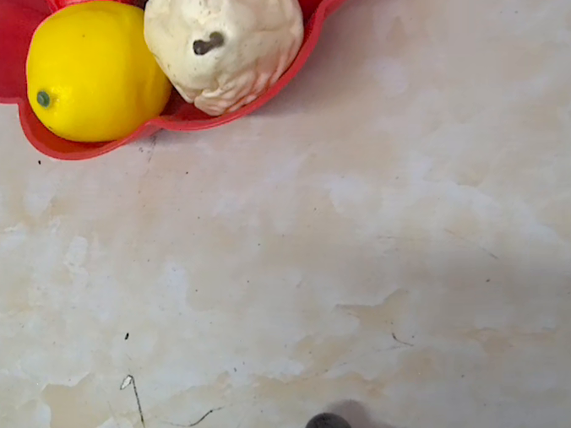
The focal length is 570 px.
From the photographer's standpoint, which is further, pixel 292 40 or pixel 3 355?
pixel 3 355

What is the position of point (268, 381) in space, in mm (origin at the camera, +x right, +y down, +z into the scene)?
(-9, 67, 243)

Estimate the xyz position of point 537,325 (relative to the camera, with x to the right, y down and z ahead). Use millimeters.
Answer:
(89, 39, 226)

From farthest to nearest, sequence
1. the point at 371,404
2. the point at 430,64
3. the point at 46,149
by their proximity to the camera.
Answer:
the point at 430,64
the point at 46,149
the point at 371,404

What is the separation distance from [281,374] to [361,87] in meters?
0.134

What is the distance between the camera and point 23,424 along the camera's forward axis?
0.867 ft

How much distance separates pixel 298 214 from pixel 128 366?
0.106 m

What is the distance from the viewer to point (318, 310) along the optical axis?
0.250 metres

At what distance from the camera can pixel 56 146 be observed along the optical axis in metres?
0.264

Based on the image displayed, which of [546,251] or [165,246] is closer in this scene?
[546,251]

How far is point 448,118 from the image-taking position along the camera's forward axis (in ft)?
0.886

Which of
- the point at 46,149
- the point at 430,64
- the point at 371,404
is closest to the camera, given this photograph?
the point at 371,404

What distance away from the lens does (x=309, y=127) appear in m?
0.288

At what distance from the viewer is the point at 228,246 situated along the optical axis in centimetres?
27.4

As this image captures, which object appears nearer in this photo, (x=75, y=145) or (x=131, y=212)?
(x=75, y=145)

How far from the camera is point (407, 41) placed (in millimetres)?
292

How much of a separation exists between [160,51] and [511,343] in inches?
6.69

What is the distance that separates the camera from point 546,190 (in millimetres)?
246

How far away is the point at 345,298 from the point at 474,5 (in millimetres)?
143

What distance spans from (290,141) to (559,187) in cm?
11.4

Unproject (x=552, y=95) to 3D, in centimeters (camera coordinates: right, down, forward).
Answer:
(10.6, -4.4, 26.2)

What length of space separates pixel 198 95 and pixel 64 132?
0.068 metres

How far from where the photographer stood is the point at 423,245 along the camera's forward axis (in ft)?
0.820
